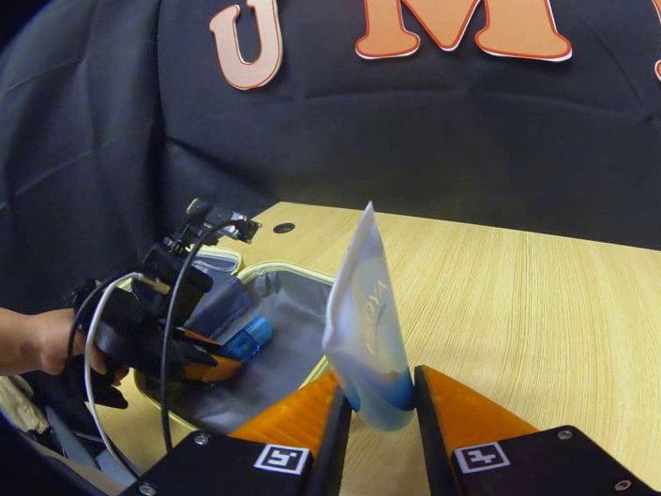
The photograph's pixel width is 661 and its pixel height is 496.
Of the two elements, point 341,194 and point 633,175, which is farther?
point 341,194

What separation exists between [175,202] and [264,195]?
1.281 ft

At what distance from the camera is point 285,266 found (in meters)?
0.439

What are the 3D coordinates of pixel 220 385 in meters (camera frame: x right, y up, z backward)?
(-0.149, -0.199, -0.338)

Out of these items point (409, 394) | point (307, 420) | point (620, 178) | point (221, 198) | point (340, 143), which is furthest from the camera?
point (221, 198)

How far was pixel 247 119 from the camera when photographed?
27.10 inches

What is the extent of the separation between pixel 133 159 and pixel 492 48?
99.1 cm

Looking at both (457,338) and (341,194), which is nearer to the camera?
(457,338)

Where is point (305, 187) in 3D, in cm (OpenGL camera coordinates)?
(-6.6, 17.0, -74.8)

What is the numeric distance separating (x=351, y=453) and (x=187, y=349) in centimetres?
20.7

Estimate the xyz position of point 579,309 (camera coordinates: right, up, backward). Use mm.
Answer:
(355, -107, -321)

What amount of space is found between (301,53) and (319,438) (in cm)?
66.5

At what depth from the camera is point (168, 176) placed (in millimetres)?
917

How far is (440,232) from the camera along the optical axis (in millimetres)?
579

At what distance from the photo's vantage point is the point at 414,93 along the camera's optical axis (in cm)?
44.6

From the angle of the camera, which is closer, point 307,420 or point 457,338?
point 307,420

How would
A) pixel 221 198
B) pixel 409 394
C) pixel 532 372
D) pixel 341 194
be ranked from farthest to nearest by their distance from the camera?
pixel 221 198 → pixel 341 194 → pixel 532 372 → pixel 409 394

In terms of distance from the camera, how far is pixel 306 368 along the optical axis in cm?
34.9

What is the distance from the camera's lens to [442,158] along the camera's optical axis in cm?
50.8

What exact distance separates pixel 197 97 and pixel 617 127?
1003 millimetres

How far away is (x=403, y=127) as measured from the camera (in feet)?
1.659

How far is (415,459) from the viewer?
0.730 ft

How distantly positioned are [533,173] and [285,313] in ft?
1.607
